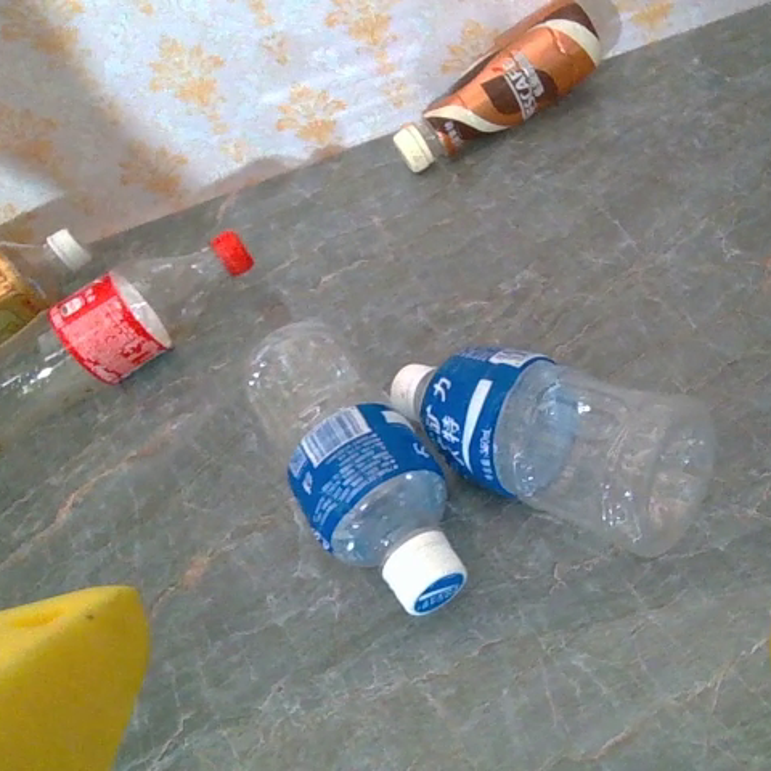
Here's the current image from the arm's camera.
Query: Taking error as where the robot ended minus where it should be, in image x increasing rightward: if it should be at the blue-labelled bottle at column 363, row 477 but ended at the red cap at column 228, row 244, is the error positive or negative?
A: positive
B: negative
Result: B
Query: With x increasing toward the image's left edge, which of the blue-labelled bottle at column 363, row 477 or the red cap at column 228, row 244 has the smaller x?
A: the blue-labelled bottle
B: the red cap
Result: A
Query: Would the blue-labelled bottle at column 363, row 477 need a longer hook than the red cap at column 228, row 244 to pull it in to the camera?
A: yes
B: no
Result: B
